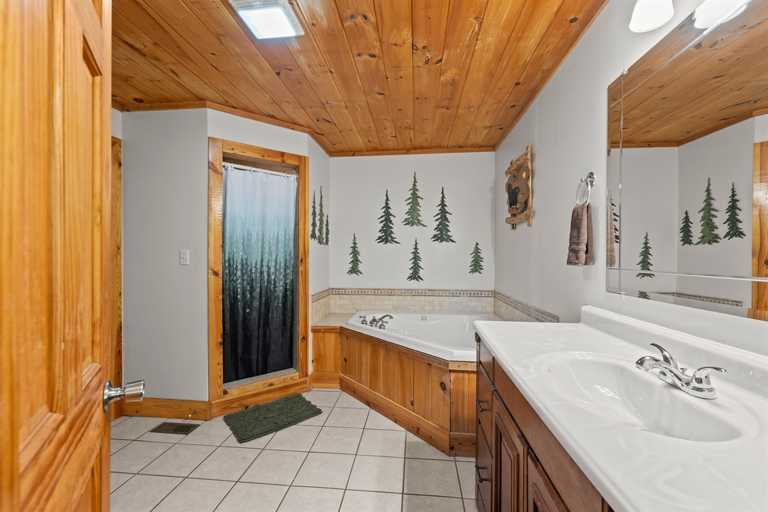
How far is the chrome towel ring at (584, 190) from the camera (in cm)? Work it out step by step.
Endpoints: (589, 172), (581, 203)
Actual size ≈ 15.1 cm
Apparent size = √((589 − 581)² + (203 − 172)²) = 32 px
Focal length ≈ 330 px
Depth = focal length × actual size ÷ apparent size = 330 × 15.1 ÷ 32 = 155.7 cm
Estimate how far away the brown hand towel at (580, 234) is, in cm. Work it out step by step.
Endpoints: (578, 204), (580, 266)
Actual size ≈ 28.7 cm
Apparent size = √((580 − 578)² + (266 − 204)²) = 62 px
Depth = focal length × actual size ÷ apparent size = 330 × 28.7 ÷ 62 = 152.8 cm
